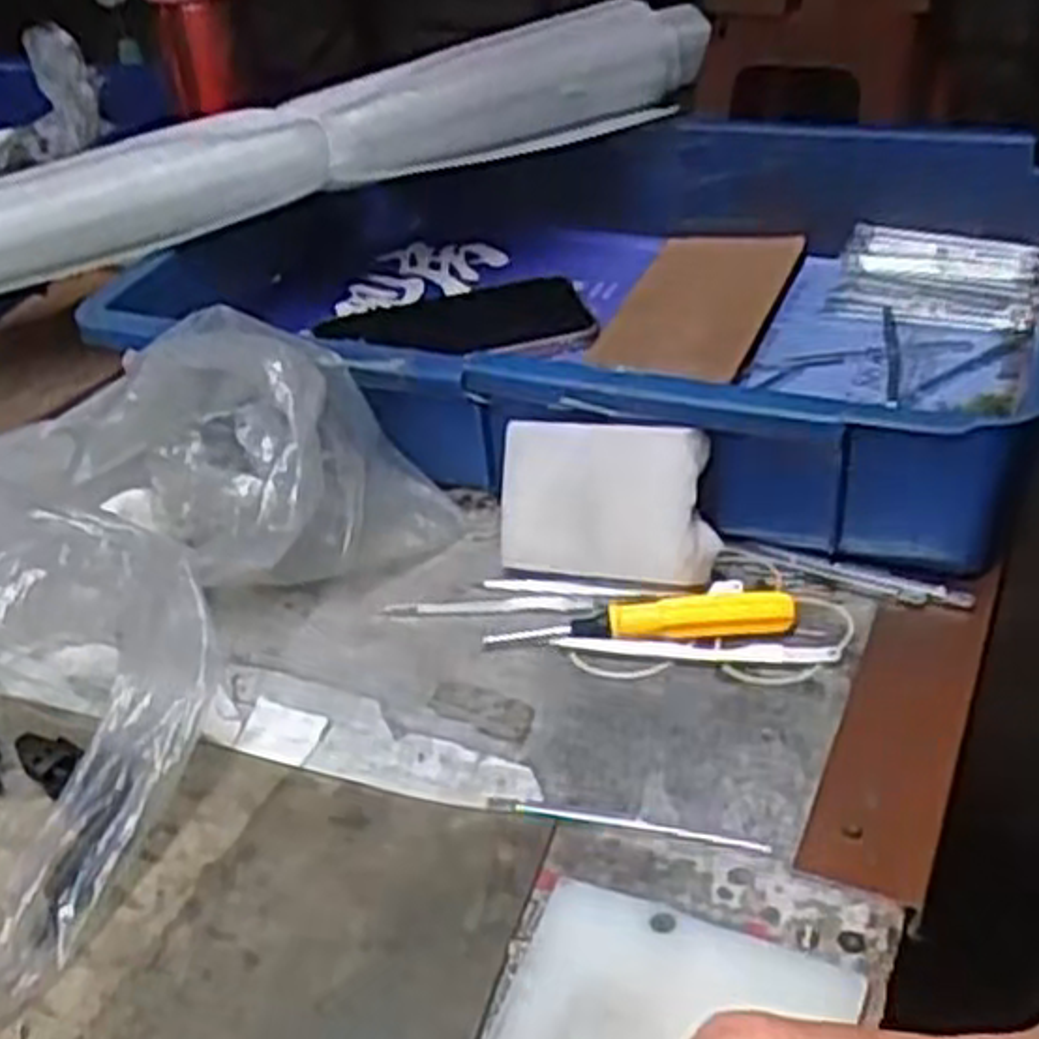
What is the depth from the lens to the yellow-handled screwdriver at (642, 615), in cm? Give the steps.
Opposite edges: (488, 636), (797, 622)
Real size parallel to the image plane ≈ 12.0 cm
Size in pixels = √((797 − 488)² + (636 − 622)²) = 309 px
Focal length ≈ 1270 px
Distance = focal length × real size ÷ size in pixels = 1270 × 12.0 ÷ 309 = 49.3 cm
